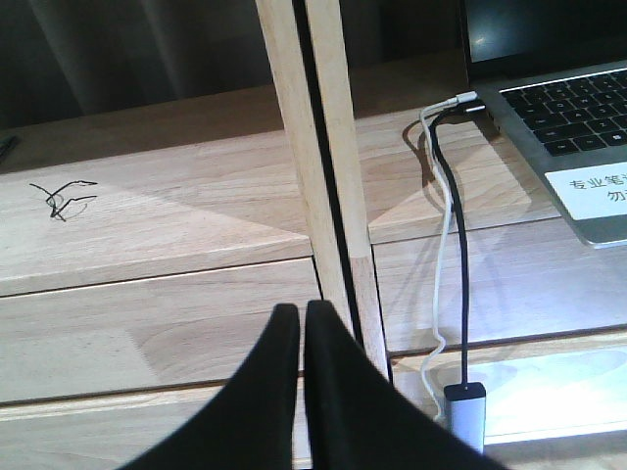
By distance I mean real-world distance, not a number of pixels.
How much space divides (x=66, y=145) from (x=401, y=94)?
0.40 metres

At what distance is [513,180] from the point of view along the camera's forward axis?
1.187 ft

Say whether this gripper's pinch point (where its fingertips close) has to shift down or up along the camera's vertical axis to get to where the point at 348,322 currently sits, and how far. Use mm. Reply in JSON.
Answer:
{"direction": "down", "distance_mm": 64}

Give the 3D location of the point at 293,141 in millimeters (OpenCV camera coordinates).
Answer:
(-6, -45, 300)

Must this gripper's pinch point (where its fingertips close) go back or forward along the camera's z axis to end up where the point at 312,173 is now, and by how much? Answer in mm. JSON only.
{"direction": "forward", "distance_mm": 196}

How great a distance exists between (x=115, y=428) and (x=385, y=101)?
0.46 meters

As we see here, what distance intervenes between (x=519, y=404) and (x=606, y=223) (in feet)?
0.90

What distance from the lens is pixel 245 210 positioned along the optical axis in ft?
1.30

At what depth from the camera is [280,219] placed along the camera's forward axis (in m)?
0.38

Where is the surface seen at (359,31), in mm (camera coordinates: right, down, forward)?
(73, -236, 630)

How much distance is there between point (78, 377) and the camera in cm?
46.7

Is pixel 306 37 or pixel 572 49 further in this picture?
pixel 572 49

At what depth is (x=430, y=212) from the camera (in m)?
0.35

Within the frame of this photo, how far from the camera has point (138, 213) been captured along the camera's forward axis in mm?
426

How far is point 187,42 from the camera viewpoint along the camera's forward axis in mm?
671

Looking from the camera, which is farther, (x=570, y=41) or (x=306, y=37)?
(x=570, y=41)

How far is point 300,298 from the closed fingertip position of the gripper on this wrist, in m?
0.28

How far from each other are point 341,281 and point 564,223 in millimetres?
166

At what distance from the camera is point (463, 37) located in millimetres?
462

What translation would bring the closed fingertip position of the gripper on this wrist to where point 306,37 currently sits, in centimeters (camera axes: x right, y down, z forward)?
(0.1, -12.8, 14.9)

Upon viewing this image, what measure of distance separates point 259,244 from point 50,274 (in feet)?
0.56

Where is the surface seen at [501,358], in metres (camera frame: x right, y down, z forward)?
(0.180, 0.133, 0.443)

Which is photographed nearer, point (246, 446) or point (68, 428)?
point (246, 446)

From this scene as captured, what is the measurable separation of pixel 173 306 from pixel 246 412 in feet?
1.15

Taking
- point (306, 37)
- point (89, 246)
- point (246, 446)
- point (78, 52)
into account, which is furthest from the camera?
point (78, 52)

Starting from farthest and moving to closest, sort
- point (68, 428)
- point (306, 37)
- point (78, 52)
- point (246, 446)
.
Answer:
point (78, 52), point (68, 428), point (306, 37), point (246, 446)

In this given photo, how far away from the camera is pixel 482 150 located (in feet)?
1.32
